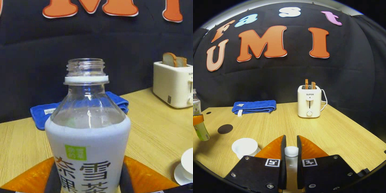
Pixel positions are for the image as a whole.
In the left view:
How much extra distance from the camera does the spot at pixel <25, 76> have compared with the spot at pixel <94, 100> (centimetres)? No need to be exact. 27 centimetres.
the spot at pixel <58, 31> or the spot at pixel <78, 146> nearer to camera The spot at pixel <78, 146>.
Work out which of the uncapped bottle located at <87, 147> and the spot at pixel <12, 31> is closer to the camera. The uncapped bottle located at <87, 147>.
